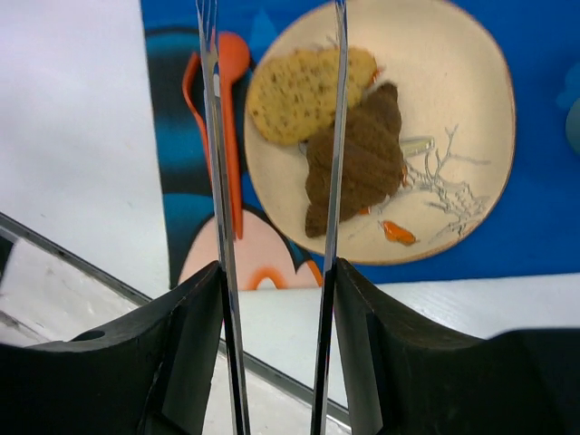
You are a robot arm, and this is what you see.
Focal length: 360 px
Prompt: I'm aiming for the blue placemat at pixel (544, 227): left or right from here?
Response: Right, as far as I can tell.

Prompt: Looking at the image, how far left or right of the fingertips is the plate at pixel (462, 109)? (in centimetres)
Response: Just about 13.2 centimetres right.

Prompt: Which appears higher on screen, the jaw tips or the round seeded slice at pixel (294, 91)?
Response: In the 2D image, the round seeded slice at pixel (294, 91) appears higher than the jaw tips.

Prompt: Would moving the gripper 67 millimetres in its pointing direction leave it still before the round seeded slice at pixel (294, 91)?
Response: yes

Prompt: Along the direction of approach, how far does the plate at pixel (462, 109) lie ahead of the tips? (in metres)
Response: About 0.149 metres along the axis.

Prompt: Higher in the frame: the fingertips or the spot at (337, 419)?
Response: The fingertips are higher in the frame.

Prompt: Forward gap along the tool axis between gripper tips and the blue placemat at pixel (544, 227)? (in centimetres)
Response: Looks like 8.6 centimetres.

